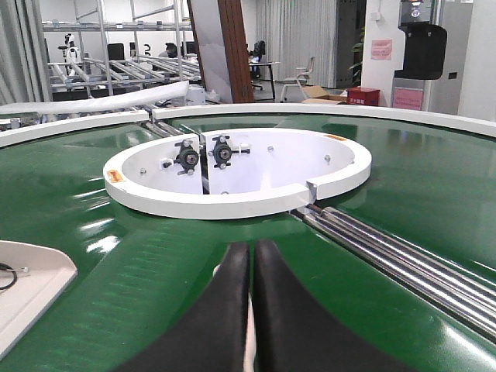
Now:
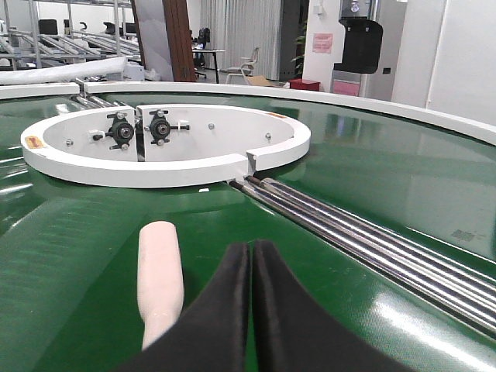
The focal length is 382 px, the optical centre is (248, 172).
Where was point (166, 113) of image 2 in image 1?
[227, 138]
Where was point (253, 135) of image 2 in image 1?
[312, 157]
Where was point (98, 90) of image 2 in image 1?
[165, 116]
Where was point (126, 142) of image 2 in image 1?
[192, 168]
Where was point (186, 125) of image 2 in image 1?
[246, 149]
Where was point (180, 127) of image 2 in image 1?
[241, 151]
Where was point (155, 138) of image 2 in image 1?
[218, 162]
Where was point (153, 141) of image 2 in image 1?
[215, 165]
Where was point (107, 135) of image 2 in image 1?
[175, 162]
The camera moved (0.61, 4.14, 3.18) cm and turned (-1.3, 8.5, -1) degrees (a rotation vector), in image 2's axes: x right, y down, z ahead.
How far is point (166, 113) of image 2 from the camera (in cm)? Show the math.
In image 1: (227, 138)
Lens distortion: small
Corrected for the turn = (227, 138) rotated by (1.3, -8.5, 1) degrees = (170, 128)
Shift in y = 128 - 113 = 15 px
Pixels from centre = 128 - 172 = -44 px
Depth = (focal length × move down - pixels from centre × move ahead) / shift = (382 × 4.14 - (-44) × 3.18) / 15 = (1581.48 - (-139.92)) / 15 = 1721.4 / 15 = 114.8 cm
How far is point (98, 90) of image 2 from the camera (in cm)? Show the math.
In image 1: (165, 116)
Lens distortion: small
Corrected for the turn = (165, 116) rotated by (1.3, -8.5, 1) degrees = (104, 102)
Shift in y = 102 - 90 = 12 px
Pixels from centre = 102 - 172 = -70 px
Depth = (focal length × move down - pixels from centre × move ahead) / shift = (382 × 4.14 - (-70) × 3.18) / 12 = (1581.48 - (-222.6)) / 12 = 1804.08 / 12 = 150.3 cm
